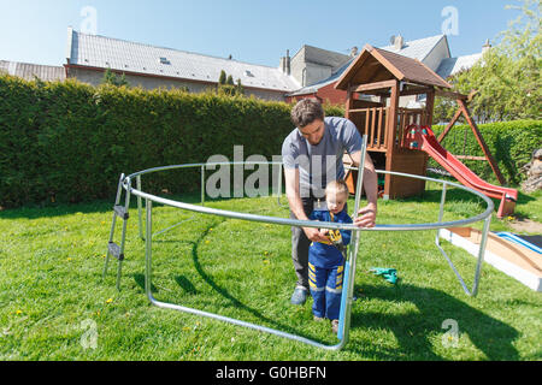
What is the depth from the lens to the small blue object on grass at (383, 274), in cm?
365.4
